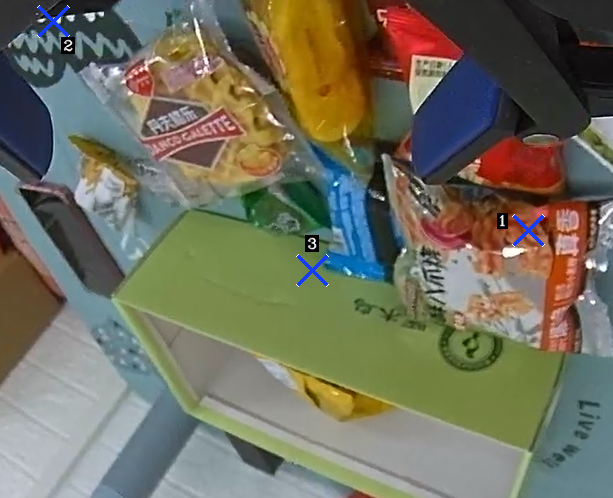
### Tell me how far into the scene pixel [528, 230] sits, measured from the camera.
Pixel [528, 230] sits about 28.4 centimeters away.

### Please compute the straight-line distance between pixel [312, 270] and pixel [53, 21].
My estimate is 23.4 centimeters.

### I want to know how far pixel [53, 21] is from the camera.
39.9 centimeters or so.

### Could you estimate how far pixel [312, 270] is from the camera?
Pixel [312, 270] sits about 41.7 centimeters away.

